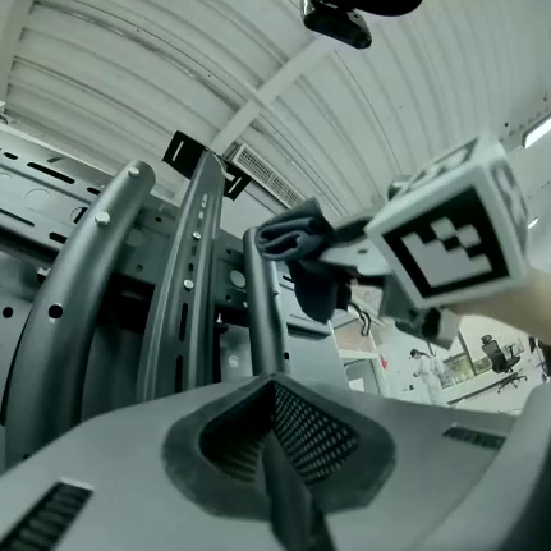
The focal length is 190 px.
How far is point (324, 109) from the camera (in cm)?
115.3
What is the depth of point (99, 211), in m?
0.135
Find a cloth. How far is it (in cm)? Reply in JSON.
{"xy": [294, 237], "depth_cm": 18.3}
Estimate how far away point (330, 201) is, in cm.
186.5
